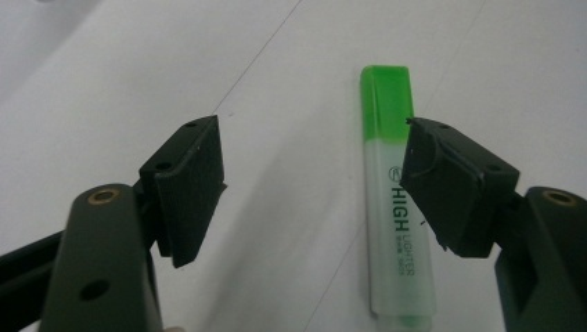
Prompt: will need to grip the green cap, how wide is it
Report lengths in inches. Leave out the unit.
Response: 0.9

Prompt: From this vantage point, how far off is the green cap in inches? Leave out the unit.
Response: 5.7

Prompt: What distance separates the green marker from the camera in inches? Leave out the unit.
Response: 4.8

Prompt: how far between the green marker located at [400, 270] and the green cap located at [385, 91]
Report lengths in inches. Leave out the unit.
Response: 3.2

